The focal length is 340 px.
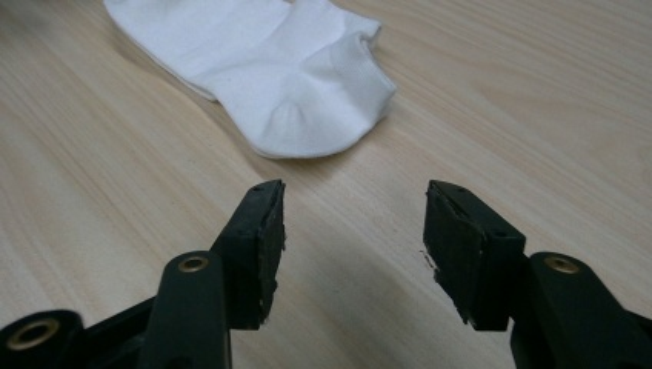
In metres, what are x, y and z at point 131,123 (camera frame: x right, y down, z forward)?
(-0.094, -0.029, 0.162)

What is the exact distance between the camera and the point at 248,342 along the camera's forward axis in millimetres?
116

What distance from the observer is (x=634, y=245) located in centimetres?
13.4

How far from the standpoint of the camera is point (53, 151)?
15.4 cm

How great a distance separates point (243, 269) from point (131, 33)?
170mm

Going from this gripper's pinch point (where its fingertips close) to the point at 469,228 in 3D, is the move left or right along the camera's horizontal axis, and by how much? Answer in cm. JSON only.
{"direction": "right", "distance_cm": 2.3}

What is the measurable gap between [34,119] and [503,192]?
224mm

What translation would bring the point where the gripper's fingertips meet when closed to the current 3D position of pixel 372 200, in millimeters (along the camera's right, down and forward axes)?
(11, 0, 30)

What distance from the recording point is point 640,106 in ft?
0.56

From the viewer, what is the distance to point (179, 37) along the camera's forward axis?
7.31 inches

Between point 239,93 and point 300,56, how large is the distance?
38 mm

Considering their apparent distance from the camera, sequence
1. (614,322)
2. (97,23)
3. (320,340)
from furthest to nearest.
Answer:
1. (97,23)
2. (320,340)
3. (614,322)

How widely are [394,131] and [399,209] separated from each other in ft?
0.14

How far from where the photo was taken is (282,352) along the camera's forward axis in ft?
0.37

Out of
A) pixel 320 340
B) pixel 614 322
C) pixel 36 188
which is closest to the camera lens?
pixel 614 322

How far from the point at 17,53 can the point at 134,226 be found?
0.456 ft

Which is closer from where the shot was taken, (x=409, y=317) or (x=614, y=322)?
(x=614, y=322)

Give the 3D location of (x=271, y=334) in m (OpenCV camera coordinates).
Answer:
(-0.019, 0.053, 0.117)

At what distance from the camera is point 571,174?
0.15 metres

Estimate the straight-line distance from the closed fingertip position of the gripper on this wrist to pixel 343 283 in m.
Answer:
0.03

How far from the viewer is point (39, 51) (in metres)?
0.19

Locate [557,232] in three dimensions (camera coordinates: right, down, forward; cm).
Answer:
(9.5, 2.0, 13.6)

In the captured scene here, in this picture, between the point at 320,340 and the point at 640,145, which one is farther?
the point at 640,145

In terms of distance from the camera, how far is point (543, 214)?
140 millimetres

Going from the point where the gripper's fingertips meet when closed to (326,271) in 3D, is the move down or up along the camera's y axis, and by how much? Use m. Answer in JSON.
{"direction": "down", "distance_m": 0.027}

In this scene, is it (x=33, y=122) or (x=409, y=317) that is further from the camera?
(x=33, y=122)
